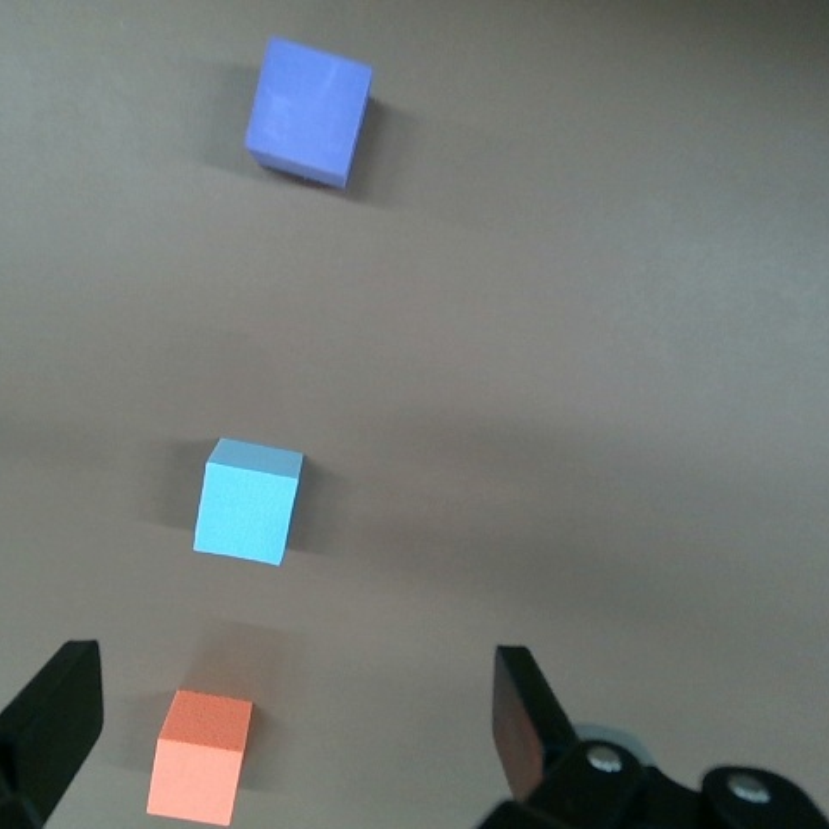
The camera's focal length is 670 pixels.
In gripper coordinates, the offset from the fingertips to the orange block located at column 202, row 738 is four inches left, eight inches down and eleven inches forward.
The approach depth from the fingertips to the blue block located at column 311, row 95 is about nine inches.
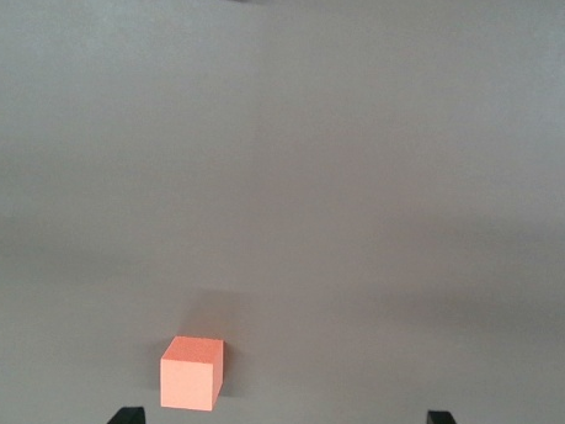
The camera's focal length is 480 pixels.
The approach depth from the fingertips to the orange block is about fifteen inches.
